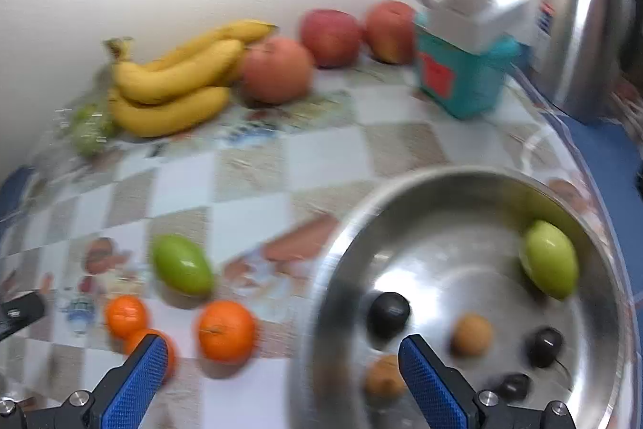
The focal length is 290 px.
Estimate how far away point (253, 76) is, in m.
0.235
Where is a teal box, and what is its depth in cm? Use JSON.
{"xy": [466, 84], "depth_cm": 17.3}
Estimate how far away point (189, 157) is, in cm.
26.4
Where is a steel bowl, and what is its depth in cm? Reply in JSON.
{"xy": [437, 238], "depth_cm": 17.6}
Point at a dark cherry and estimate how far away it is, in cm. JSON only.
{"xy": [389, 311], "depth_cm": 15.0}
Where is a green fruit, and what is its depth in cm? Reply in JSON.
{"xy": [180, 264], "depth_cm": 18.5}
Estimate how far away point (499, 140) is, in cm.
19.2
